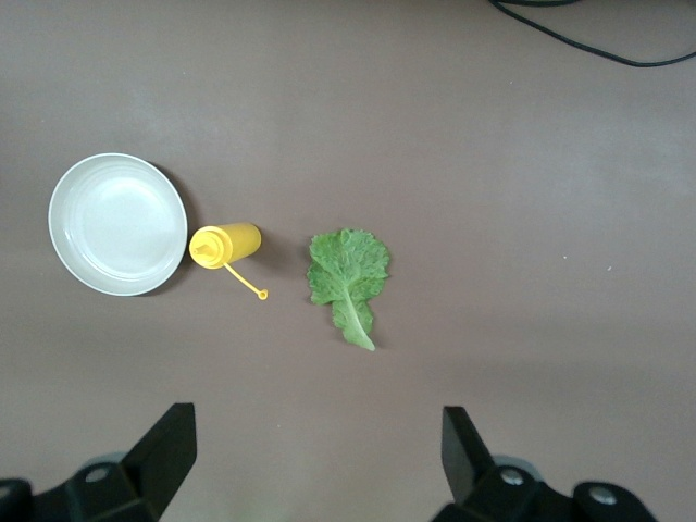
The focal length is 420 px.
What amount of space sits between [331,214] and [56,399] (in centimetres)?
52.4

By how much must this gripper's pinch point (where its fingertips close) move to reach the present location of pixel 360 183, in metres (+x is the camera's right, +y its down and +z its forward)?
(0.024, -0.171, 0.423)

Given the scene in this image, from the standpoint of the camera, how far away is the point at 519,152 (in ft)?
1.876

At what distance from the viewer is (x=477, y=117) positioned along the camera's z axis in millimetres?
567

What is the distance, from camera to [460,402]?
24.82 inches

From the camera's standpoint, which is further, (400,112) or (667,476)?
(667,476)

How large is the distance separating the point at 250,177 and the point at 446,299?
32.8cm

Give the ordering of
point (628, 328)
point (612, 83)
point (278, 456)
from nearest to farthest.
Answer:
point (612, 83)
point (628, 328)
point (278, 456)

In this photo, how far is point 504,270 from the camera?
0.598m

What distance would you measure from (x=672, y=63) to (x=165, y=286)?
75.9cm

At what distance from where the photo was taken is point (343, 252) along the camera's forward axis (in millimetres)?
589

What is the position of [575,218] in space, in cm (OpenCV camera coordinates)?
(31.3, -6.3, 58.2)

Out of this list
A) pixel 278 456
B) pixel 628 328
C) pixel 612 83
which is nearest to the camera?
pixel 612 83

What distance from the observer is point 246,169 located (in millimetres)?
590

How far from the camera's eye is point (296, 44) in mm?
561

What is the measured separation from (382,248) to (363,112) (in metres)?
0.188

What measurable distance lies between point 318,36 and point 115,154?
317 mm

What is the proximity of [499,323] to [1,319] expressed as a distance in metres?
0.751

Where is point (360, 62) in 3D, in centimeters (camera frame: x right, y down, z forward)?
(1.3, -26.9, 56.2)

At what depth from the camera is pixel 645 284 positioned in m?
0.593

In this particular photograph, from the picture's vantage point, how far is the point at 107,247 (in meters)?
0.608

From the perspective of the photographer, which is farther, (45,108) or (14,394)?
(14,394)

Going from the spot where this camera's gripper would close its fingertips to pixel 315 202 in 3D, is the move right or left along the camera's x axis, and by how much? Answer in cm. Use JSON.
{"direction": "left", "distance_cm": 3.8}

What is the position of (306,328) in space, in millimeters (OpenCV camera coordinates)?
(-66, 97, 623)

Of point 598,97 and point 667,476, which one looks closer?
point 598,97

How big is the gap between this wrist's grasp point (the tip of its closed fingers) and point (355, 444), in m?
0.532

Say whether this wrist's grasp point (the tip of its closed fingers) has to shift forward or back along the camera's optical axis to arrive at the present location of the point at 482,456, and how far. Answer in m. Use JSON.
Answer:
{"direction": "back", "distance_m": 0.048}
